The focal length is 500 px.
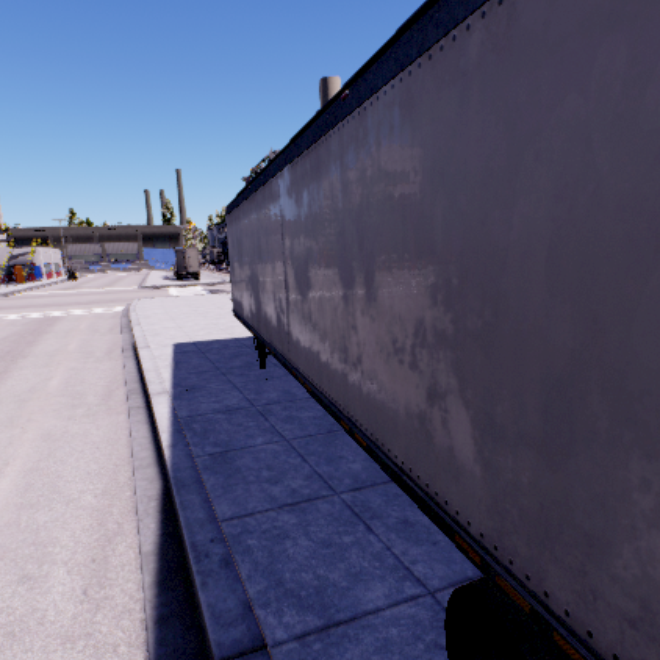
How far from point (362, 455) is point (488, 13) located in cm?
493

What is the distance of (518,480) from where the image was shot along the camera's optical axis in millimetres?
2167

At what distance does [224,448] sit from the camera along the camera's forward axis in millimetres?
6618

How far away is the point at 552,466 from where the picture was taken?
76.8 inches

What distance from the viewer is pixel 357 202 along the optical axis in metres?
3.88

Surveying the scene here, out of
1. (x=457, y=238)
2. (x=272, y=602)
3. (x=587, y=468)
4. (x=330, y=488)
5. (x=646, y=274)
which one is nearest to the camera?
(x=646, y=274)

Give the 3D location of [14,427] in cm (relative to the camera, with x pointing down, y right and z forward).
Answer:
(173, -547, 866)

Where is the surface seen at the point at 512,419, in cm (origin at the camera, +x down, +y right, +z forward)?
(41, 81, 219)

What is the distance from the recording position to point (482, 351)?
2.38 m

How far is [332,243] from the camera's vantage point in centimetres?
458

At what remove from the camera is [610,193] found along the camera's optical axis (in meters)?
1.63

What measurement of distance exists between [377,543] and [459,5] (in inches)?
151

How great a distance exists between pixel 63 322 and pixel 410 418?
24.1 metres

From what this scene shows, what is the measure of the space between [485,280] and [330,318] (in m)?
2.60

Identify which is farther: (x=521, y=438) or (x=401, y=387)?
(x=401, y=387)

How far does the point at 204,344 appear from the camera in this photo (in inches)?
575

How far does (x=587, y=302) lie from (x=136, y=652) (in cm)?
377

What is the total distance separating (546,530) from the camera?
6.58 ft

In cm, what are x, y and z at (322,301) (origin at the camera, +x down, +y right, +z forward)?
(-27, -7, 504)

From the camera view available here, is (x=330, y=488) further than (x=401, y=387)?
Yes

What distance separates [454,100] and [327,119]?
6.90ft

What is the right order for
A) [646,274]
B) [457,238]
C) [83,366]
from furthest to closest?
[83,366], [457,238], [646,274]

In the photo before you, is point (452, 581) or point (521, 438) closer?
point (521, 438)
